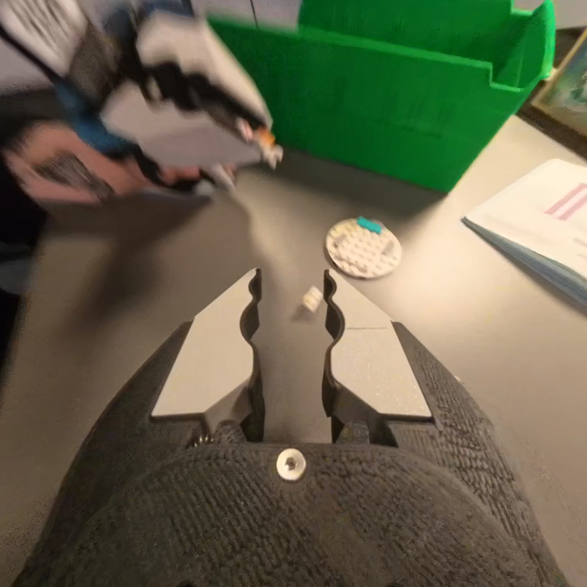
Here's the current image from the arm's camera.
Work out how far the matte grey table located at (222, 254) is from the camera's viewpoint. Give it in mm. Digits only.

220

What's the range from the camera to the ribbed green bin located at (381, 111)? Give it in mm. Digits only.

222

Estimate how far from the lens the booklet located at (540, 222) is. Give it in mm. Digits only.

221

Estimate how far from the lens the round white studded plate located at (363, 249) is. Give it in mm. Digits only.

212

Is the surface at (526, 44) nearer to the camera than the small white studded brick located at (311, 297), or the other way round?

small white studded brick located at (311, 297)

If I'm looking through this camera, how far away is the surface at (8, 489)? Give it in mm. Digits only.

137

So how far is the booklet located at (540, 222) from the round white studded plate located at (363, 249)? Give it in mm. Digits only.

163

